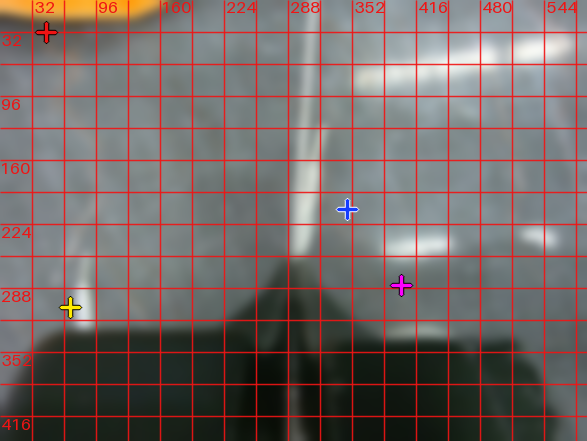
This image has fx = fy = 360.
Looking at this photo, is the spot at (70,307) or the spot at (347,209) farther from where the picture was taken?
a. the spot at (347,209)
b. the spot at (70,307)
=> b
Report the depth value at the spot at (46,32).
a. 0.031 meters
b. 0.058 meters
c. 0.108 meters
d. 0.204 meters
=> d
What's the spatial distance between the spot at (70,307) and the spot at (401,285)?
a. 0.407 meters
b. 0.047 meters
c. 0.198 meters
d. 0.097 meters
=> c
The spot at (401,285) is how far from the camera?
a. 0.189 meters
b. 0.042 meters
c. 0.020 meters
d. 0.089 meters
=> a
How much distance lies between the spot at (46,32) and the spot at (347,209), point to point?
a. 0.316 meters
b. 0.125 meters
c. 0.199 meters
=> c
